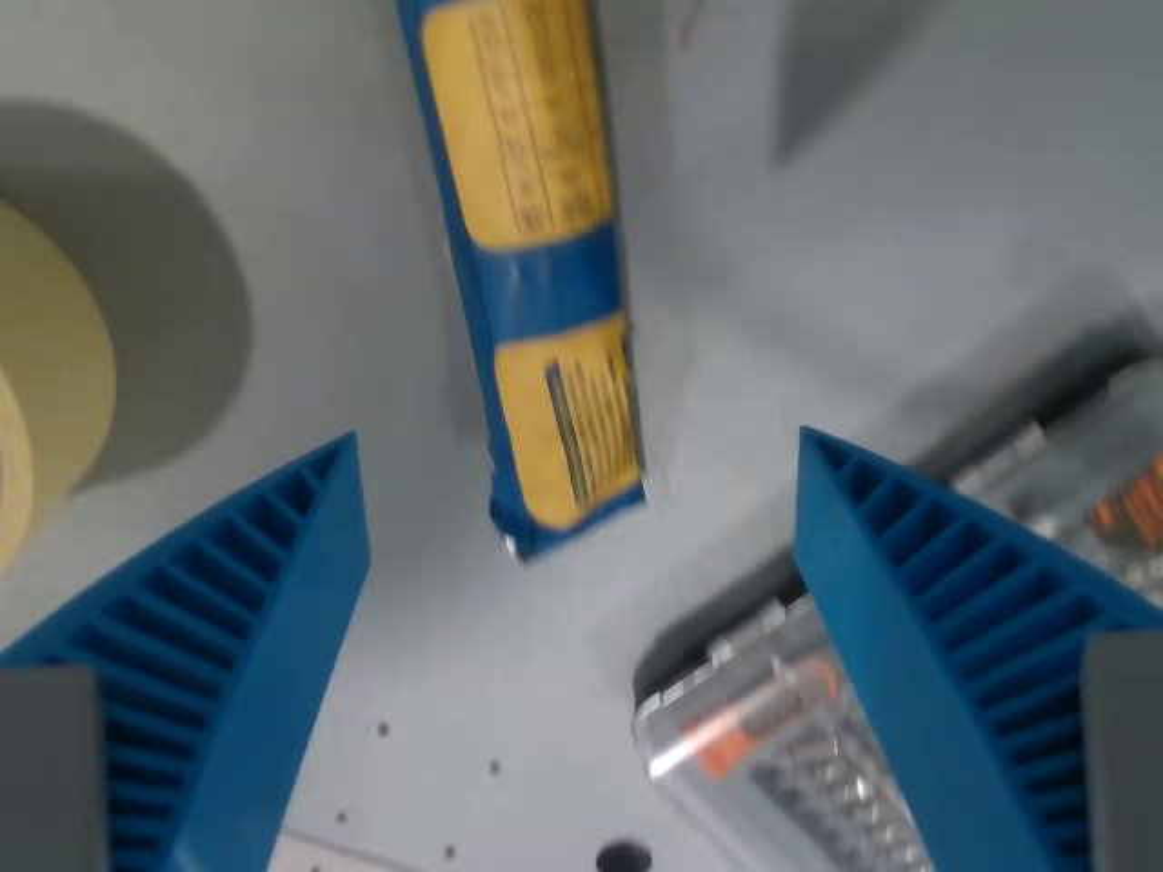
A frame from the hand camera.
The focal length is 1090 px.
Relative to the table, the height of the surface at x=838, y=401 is 0 mm.
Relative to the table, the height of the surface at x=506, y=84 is 31 mm.
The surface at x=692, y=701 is 15 mm above the table.
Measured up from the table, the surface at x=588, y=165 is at 26 mm.
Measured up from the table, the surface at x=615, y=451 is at 24 mm.
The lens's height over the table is 262 mm.
